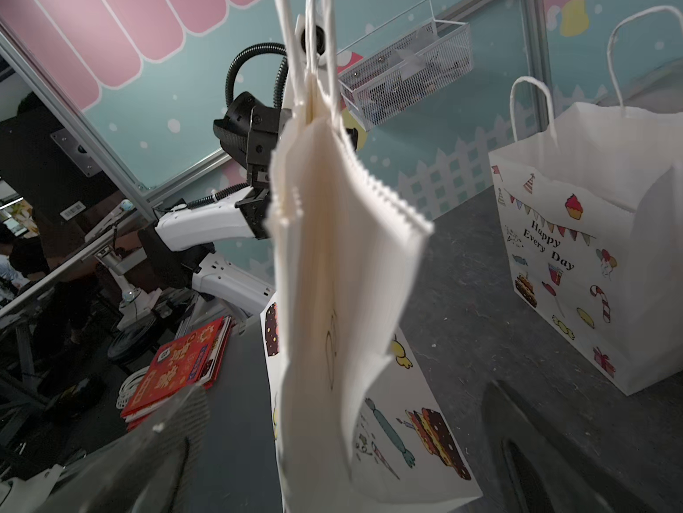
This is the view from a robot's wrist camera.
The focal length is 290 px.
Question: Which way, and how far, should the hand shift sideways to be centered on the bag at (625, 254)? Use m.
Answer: Right 0.260 m.

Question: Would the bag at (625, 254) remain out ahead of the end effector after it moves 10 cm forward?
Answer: Yes.

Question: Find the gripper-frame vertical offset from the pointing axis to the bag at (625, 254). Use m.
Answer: Down 0.044 m.

